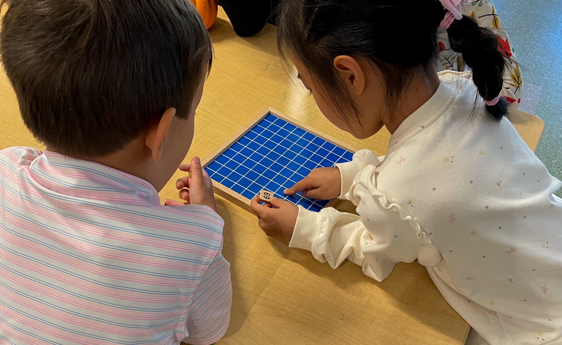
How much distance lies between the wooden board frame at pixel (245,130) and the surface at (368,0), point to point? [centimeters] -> About 43.0 centimeters, straight-line.
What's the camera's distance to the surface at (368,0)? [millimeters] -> About 924 millimeters.
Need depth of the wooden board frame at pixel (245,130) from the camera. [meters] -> Somewhere near 1.276 meters.
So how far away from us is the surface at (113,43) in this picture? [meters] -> That's 0.836 meters.
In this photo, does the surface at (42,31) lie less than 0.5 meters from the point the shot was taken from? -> no
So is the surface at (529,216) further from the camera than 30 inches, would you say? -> yes
